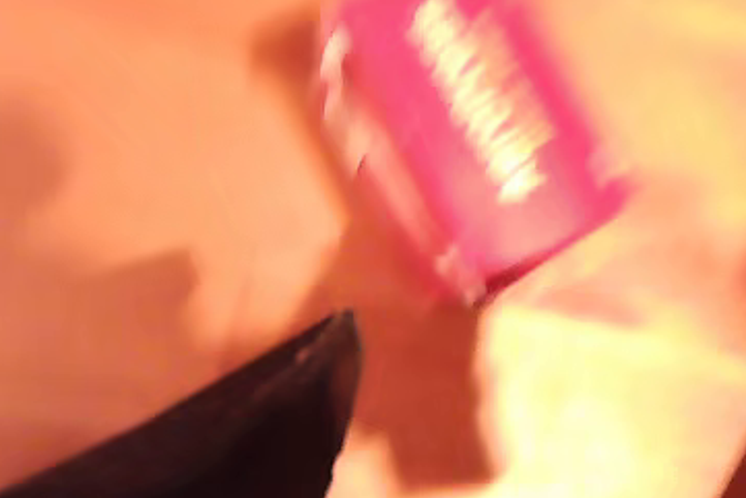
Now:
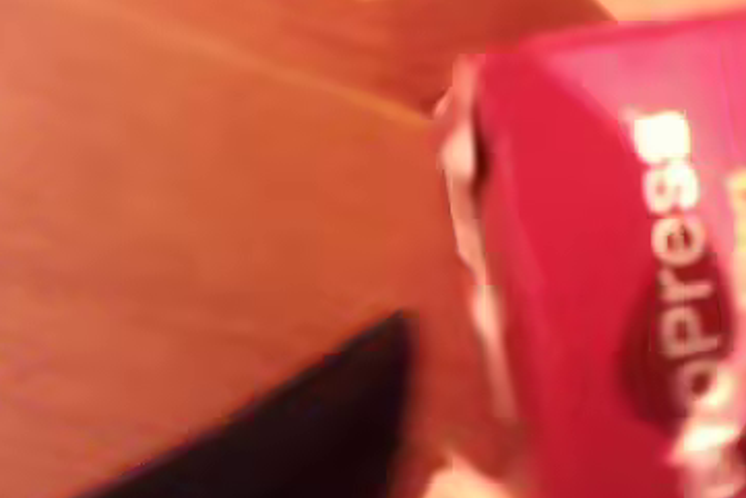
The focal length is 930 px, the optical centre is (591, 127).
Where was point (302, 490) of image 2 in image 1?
on the gripper
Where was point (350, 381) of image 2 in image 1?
on the gripper
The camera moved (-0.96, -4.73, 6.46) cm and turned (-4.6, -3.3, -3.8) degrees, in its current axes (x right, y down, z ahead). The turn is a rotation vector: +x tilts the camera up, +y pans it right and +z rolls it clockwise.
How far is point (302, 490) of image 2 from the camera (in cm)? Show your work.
Match in image 1: it moves with the camera, so can't triangulate
Depth ~ 9.2 cm
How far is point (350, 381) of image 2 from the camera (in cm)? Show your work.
Match in image 1: it moves with the camera, so can't triangulate
Depth ~ 10.6 cm
